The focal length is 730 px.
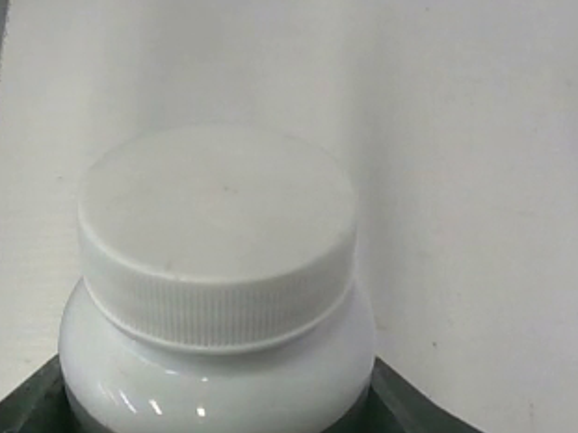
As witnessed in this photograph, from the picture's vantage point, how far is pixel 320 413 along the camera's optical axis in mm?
103

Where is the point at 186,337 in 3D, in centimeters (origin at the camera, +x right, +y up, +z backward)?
(-1.3, -1.6, -9.2)

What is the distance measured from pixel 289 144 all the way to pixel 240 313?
0.03m

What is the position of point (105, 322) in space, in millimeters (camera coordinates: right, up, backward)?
(-26, -15, -101)

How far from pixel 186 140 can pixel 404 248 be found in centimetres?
25.0

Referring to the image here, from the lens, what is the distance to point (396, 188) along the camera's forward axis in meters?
0.36

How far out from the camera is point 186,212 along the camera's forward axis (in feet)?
0.32

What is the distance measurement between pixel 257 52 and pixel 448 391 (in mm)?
201

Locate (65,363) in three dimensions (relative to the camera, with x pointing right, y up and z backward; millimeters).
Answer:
(-35, -23, -109)

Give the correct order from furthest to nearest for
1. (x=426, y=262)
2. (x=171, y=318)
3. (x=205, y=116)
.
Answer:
(x=205, y=116), (x=426, y=262), (x=171, y=318)

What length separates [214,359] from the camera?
94 millimetres

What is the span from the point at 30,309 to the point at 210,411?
0.890 ft

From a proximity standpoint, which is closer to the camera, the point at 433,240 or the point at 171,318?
the point at 171,318

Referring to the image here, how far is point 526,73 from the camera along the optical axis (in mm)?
386

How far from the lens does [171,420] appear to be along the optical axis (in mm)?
97

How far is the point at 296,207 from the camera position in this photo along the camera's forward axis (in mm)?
99

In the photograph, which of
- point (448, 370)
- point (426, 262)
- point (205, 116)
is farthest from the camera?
point (205, 116)

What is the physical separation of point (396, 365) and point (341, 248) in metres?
0.24

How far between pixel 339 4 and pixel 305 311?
33.8 cm

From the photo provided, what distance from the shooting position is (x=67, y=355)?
0.355 ft

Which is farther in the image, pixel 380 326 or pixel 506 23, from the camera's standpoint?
pixel 506 23

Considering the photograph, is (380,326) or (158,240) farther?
(380,326)

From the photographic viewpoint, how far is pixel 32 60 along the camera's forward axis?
40.1 centimetres
